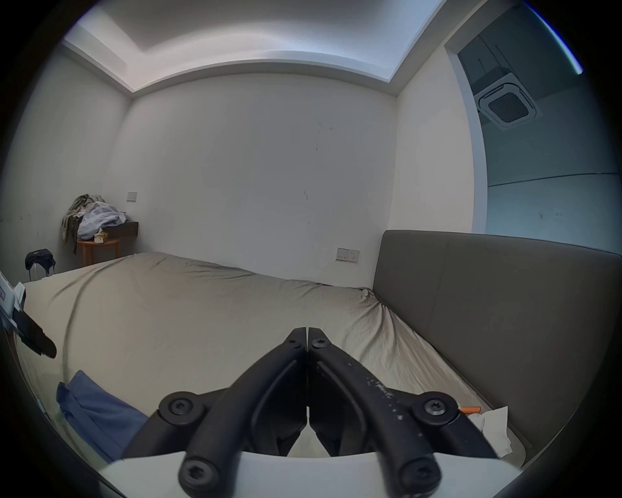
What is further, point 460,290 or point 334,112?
point 334,112

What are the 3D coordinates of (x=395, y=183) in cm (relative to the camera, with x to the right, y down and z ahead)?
(67.7, -52.8, 132.3)

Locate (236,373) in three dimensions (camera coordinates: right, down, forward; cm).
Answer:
(-19.8, 33.2, 39.3)

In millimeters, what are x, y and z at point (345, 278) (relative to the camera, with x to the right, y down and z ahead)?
(273, 232, 1425)

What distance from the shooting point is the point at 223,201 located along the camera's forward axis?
1313 mm

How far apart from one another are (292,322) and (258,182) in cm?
105.4

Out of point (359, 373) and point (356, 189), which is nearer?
point (359, 373)

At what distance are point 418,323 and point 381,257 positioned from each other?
0.641 meters

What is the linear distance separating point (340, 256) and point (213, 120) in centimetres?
164.3

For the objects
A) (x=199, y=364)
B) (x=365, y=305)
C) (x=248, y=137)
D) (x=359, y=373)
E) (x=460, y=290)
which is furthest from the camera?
(x=248, y=137)

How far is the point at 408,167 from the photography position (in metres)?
1.128

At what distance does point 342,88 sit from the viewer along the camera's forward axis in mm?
1247

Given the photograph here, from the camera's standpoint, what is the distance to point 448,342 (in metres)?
0.513

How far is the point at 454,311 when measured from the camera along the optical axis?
0.532 meters

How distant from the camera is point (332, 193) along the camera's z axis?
1350 mm

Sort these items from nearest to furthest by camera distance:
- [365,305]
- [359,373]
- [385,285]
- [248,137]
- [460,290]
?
[359,373]
[460,290]
[365,305]
[385,285]
[248,137]

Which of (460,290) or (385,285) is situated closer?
(460,290)

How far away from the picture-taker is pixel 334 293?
123.3 cm

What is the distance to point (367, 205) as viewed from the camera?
137.1 centimetres

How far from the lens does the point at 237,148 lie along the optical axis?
1272mm

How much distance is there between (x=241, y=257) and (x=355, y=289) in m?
0.927

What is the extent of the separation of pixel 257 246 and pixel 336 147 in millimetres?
1000

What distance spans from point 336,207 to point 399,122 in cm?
100.5
